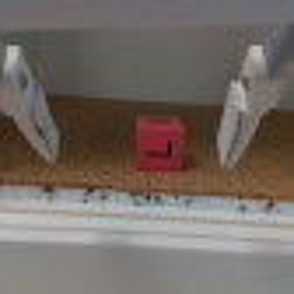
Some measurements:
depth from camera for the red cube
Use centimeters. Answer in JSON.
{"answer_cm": 27.5}

